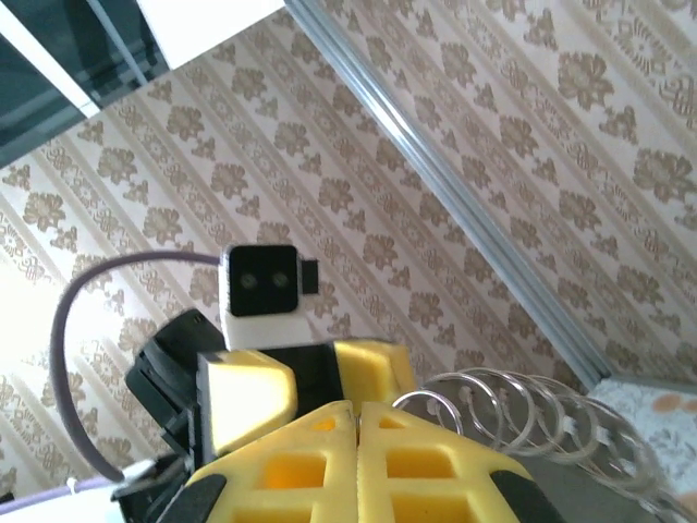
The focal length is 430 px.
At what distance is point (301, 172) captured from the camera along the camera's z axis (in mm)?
800

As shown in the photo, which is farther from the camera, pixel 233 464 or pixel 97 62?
pixel 97 62

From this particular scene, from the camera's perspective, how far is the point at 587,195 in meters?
0.57

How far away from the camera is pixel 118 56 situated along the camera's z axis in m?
2.73

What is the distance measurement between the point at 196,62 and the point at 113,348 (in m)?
0.54

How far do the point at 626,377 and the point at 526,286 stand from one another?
224 millimetres

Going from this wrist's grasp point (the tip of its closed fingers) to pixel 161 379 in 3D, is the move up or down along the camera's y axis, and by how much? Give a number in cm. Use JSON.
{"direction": "down", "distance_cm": 4.3}

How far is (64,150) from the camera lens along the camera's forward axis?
2.429ft

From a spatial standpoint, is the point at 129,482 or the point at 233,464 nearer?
the point at 233,464

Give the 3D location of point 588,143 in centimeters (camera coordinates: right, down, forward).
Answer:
(28.9, -14.4, 51.5)

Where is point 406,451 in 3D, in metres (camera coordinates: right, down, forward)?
(0.009, 0.032, 0.071)

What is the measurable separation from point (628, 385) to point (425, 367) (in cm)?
33.2

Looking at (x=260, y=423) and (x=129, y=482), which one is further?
(x=129, y=482)

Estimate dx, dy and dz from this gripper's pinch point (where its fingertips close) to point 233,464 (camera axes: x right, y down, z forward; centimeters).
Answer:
(-2.0, -0.4, -2.7)

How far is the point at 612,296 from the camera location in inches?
25.80

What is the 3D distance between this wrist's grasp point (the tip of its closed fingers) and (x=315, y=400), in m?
0.14

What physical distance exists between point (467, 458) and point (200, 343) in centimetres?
25.6

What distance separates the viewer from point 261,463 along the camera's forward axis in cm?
6.8

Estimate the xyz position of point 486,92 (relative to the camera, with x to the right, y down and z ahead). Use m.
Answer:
(0.191, -0.240, 0.600)

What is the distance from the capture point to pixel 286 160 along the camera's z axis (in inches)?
31.46

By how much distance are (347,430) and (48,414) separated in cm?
80.9

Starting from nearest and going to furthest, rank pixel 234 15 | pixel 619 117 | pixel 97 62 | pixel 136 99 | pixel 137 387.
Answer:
pixel 137 387 < pixel 619 117 < pixel 136 99 < pixel 234 15 < pixel 97 62

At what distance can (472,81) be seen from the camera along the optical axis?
1.994ft

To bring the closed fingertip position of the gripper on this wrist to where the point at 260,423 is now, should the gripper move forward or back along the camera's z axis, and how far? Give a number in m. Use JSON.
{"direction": "forward", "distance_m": 0.054}

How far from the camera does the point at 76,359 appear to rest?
700 millimetres

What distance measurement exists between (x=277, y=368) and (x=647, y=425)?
648 mm

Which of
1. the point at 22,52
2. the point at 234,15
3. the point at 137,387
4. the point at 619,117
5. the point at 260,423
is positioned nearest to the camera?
the point at 260,423
